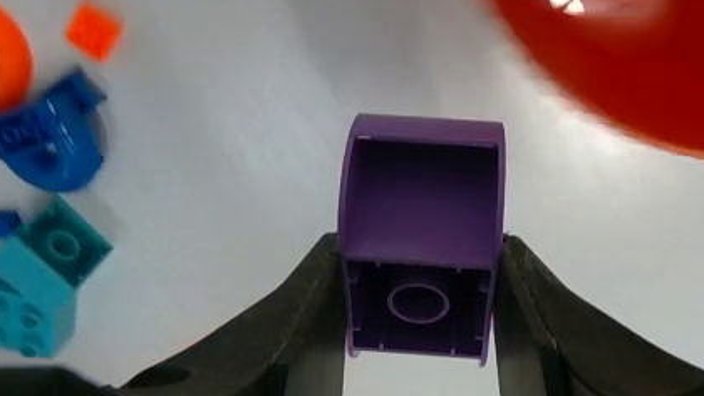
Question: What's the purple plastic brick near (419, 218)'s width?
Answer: 1.3 in

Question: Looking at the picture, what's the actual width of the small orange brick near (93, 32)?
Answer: 0.7 in

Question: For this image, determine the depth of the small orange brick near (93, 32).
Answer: 9.4 in

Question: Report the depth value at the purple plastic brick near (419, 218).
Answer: 5.2 in

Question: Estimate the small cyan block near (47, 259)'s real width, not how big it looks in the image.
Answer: 1.4 in

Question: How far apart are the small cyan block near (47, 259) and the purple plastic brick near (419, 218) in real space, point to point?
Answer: 7.7 in

